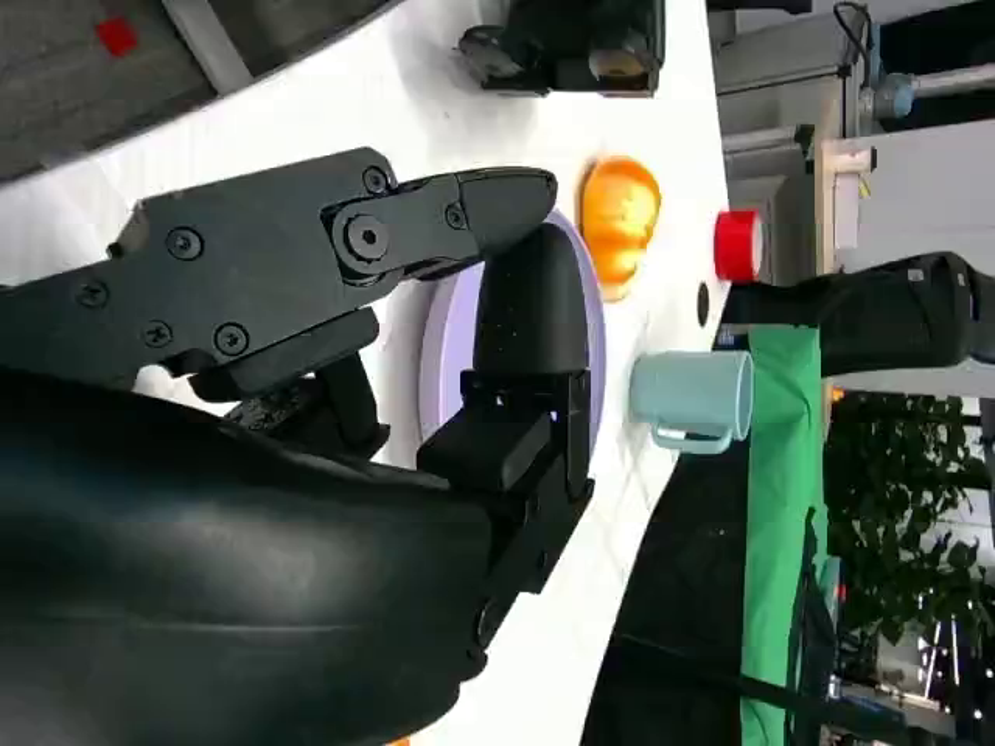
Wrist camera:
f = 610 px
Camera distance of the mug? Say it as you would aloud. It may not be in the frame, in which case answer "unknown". fifty-two centimetres
